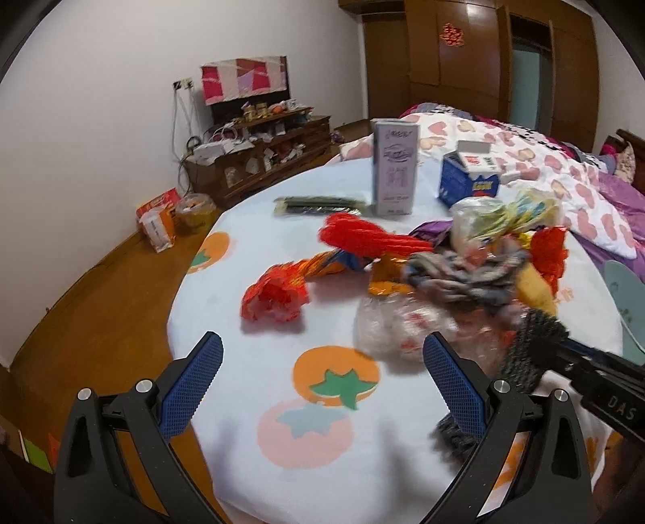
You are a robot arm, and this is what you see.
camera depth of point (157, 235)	133 cm
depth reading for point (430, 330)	16 cm
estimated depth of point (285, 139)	193 cm
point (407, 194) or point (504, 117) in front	Point (407, 194)
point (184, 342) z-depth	20 cm
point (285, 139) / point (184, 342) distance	209 cm
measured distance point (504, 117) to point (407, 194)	320 cm
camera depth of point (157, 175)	148 cm
